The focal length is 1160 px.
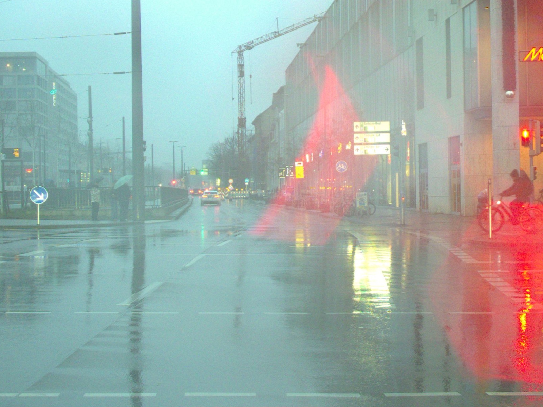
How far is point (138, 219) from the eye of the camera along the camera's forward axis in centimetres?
4744

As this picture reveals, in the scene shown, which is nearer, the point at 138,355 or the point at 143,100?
the point at 138,355

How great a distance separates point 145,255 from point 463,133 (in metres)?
16.5

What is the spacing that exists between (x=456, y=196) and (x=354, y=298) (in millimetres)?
7094

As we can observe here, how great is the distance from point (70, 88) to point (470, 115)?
23454 mm

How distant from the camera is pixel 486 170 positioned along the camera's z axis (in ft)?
167

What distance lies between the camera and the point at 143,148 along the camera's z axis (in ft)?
150

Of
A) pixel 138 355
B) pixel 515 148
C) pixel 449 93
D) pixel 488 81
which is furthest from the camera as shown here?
pixel 449 93

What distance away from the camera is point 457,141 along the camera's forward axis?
54.4 meters

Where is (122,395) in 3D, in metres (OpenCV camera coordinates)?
(-1.02, 1.30, 7.92)

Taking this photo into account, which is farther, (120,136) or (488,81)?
(488,81)

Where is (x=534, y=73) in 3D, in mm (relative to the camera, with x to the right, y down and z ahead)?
(10949, -5376, 48349)

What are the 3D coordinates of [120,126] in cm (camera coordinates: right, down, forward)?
(-514, -262, 3962)

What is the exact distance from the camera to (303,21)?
185 feet

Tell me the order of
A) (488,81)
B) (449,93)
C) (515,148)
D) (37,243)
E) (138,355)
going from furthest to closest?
(449,93), (488,81), (515,148), (37,243), (138,355)

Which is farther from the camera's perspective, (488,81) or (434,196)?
(434,196)

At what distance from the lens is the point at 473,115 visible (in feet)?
167

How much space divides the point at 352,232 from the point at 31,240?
21.3 meters

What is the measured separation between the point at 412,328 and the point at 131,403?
49.3 m

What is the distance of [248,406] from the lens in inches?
304

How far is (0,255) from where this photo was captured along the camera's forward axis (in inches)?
1536

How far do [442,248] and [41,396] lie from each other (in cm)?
4940

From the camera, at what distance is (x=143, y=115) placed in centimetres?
4562
